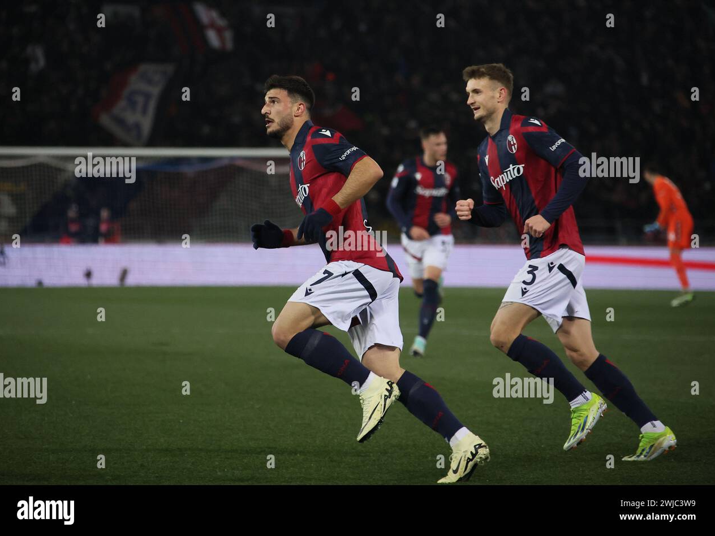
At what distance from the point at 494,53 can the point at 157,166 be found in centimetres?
1081

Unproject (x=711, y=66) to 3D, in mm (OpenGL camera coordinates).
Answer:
(9490, 5400, -24621)

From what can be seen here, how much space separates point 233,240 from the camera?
19.4 metres

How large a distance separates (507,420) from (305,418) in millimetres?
1365

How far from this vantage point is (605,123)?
2352 cm

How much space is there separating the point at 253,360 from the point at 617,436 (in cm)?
428

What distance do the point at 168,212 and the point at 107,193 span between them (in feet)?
4.45

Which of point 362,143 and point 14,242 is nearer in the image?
point 14,242

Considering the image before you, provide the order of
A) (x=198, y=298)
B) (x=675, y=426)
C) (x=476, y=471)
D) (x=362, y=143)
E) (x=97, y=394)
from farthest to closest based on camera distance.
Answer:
(x=362, y=143) → (x=198, y=298) → (x=97, y=394) → (x=675, y=426) → (x=476, y=471)

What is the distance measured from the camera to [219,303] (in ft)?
49.5

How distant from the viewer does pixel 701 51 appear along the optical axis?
24761 millimetres

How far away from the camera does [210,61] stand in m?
25.7

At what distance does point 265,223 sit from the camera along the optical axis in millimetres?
4738

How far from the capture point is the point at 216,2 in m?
26.4

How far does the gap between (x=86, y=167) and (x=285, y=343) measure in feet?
48.8

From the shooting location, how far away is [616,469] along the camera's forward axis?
482 centimetres

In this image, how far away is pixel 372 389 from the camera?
4.38 metres

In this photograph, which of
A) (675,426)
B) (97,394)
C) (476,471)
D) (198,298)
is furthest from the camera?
(198,298)

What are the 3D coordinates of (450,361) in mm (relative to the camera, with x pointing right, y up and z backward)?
(909, -915, -8978)

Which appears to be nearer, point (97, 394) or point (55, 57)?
point (97, 394)

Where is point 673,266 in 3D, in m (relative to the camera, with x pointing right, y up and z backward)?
(5.34, 0.03, -15.50)

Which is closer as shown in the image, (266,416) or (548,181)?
(548,181)

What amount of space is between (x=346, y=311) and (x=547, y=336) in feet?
22.5
